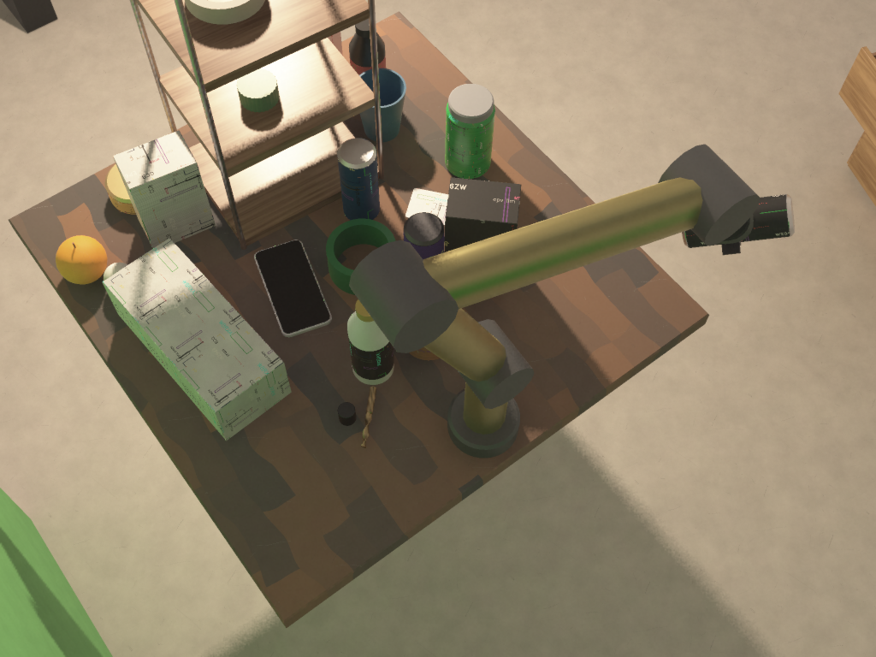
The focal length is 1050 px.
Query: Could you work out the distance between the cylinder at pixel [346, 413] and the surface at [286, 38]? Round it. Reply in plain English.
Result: Taking depth into account, the cylinder at pixel [346, 413] and the surface at [286, 38] are 0.5 meters apart.
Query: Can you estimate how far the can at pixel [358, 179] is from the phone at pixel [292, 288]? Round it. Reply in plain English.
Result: A string stretched from the phone at pixel [292, 288] to the can at pixel [358, 179] would measure 0.2 meters.
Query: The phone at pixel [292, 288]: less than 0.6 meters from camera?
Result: no
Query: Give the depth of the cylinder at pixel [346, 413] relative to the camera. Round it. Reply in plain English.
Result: The depth of the cylinder at pixel [346, 413] is 1.3 meters.
